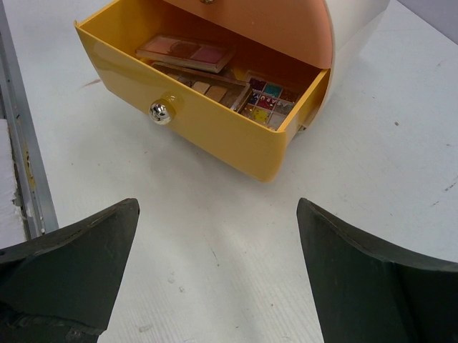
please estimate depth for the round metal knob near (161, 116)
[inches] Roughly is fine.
It's roughly 10 inches from the lens.
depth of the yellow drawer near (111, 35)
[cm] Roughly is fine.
It's about 29 centimeters away.
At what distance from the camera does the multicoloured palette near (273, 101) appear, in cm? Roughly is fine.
That's 29 centimeters.
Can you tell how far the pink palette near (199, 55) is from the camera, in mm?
Its depth is about 302 millimeters.
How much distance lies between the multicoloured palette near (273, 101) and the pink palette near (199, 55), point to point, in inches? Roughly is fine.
Close to 4 inches.
